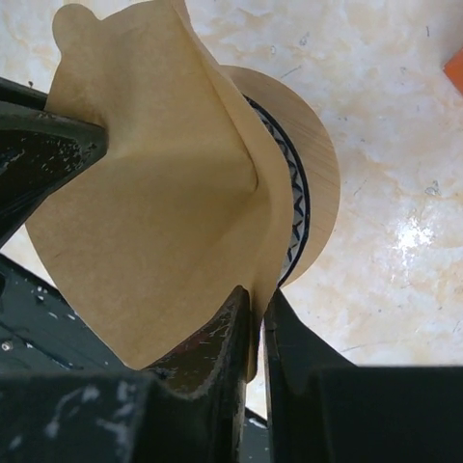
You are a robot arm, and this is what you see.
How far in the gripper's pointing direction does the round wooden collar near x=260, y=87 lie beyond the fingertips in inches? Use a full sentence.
Along where the gripper points, the separation between its tips and the round wooden collar near x=260, y=87 is 3.9 in.
